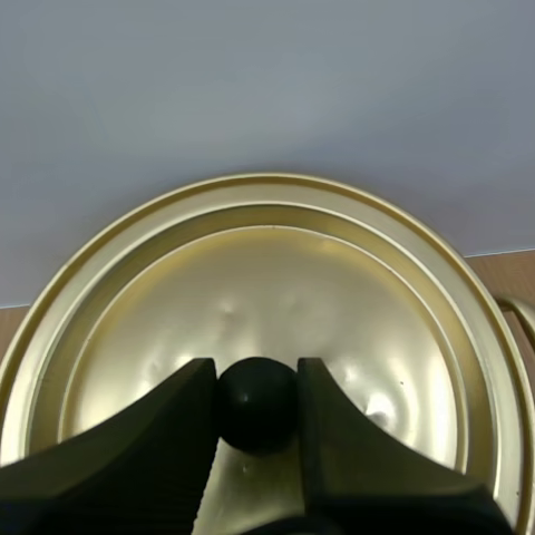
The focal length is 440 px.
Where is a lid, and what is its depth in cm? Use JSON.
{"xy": [285, 268], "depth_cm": 17.2}
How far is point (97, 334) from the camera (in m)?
0.165
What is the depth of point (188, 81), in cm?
12.9
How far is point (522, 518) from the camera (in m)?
0.133
